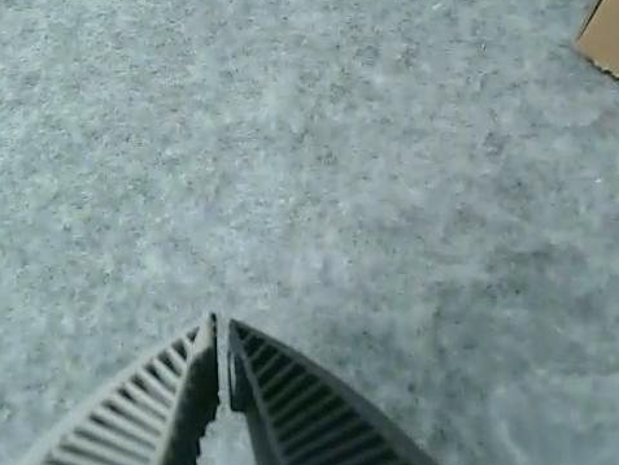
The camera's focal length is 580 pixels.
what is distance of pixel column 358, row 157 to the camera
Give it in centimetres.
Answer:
20.2
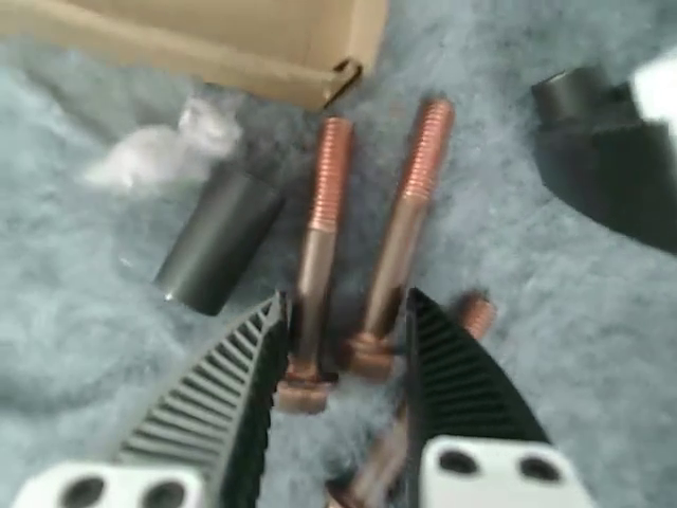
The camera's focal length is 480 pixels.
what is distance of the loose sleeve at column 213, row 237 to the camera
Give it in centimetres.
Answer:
11.3
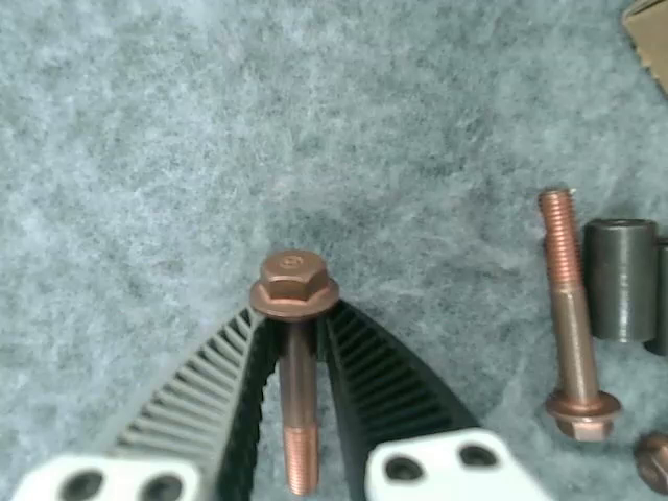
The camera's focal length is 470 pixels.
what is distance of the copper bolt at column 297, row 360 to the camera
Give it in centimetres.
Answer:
11.7
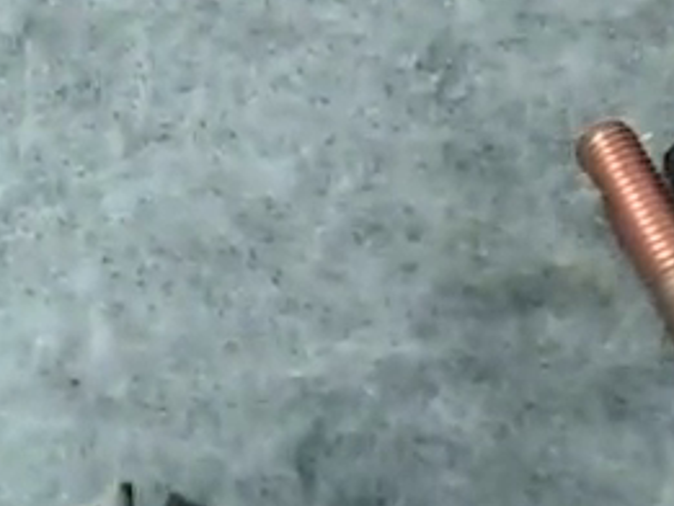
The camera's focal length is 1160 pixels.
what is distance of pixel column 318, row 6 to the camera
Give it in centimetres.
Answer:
20.9
